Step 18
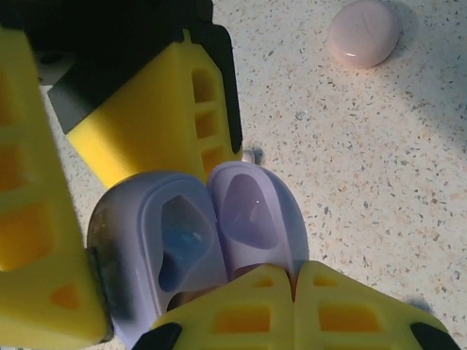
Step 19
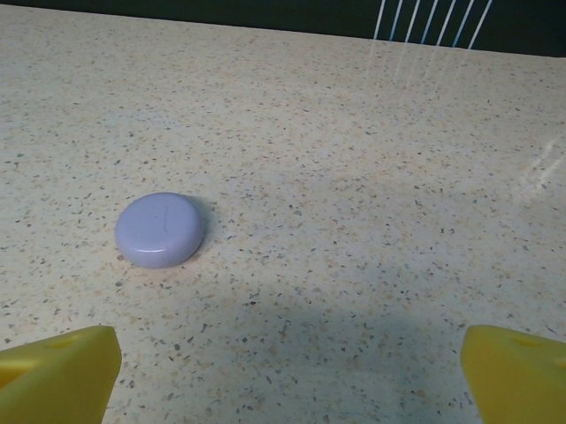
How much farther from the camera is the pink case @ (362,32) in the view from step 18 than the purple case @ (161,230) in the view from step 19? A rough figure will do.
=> 0.06 metres
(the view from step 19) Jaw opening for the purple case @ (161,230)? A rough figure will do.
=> 0.05 metres
